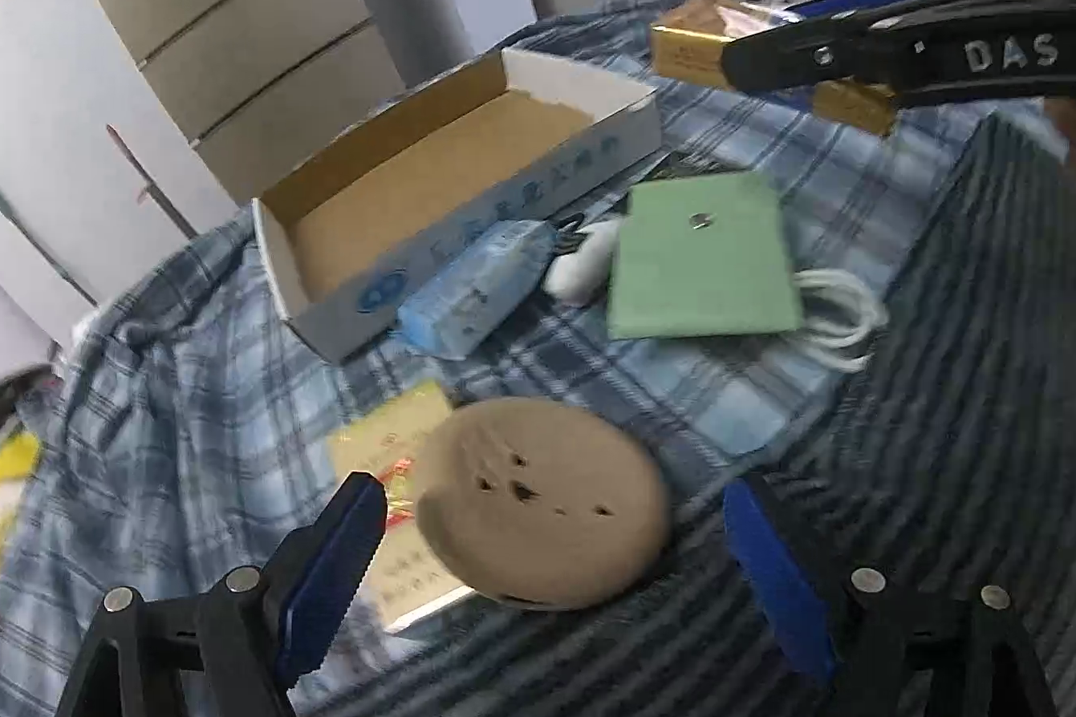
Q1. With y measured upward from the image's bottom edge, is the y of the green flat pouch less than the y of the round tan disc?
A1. no

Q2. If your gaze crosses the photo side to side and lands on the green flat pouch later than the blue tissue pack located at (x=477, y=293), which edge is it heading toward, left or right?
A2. right

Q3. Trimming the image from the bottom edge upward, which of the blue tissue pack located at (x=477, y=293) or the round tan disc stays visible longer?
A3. the blue tissue pack

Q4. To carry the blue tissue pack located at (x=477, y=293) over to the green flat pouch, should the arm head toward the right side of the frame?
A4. yes

